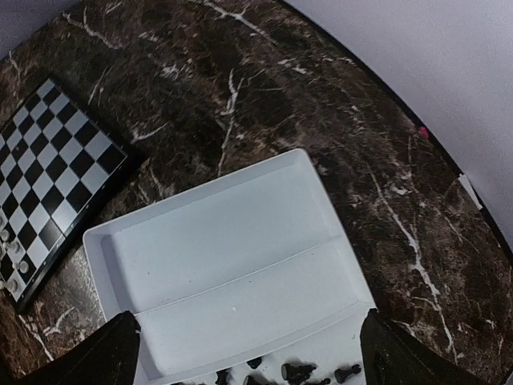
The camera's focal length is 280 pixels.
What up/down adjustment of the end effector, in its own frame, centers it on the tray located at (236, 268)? The gripper should go 4.3 in down.
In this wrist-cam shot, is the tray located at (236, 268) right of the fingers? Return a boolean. false
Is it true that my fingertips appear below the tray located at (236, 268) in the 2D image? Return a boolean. True.
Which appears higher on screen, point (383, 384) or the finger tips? The finger tips are higher in the image.
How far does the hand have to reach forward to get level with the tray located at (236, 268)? Roughly 6.4 in ahead of the tips.
